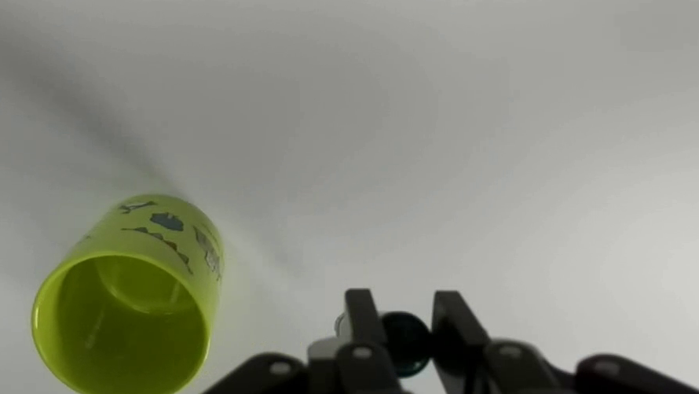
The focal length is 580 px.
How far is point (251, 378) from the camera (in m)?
0.117
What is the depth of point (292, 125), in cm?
33.6
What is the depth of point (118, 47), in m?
0.315
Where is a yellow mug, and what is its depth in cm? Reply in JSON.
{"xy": [123, 311], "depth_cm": 35.8}
